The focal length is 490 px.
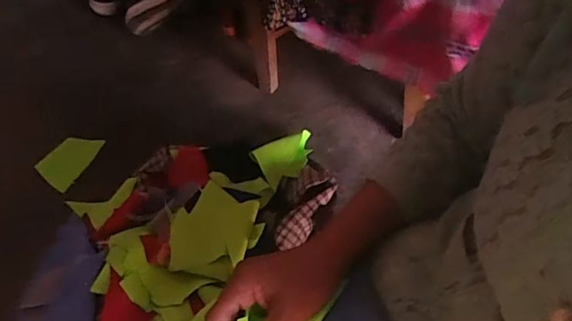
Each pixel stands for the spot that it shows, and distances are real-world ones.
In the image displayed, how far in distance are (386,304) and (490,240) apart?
11.9 cm

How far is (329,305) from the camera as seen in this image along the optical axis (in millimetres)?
406

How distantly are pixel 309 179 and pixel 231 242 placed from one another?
0.185 metres

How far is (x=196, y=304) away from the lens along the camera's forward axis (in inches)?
32.06

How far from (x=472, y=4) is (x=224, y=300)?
458mm

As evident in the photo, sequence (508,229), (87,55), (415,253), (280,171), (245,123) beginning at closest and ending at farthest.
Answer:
(508,229) < (415,253) < (280,171) < (245,123) < (87,55)

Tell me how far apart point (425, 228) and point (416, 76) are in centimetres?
39.9

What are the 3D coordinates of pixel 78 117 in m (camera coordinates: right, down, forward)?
(-0.679, -0.141, 1.618)

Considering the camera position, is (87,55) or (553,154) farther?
(87,55)

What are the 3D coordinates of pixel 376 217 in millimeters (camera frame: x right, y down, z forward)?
(78, 50, 430)

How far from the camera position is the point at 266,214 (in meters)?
0.882

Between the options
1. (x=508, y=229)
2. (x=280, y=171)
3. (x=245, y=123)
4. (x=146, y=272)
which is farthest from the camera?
(x=245, y=123)

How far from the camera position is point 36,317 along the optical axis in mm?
868

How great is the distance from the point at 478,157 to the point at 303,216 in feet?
1.486

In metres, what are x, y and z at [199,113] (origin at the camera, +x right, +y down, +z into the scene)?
(-0.216, -0.118, 1.231)

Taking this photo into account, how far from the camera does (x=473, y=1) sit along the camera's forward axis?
1.953ft

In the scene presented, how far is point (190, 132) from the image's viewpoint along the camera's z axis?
1.232 metres

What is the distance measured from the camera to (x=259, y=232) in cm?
83.4

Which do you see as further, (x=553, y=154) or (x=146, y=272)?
(x=146, y=272)

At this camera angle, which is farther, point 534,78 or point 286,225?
point 286,225

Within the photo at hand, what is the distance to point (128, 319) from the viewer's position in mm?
794

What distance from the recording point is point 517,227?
0.282 metres

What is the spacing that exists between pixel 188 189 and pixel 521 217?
0.743 meters
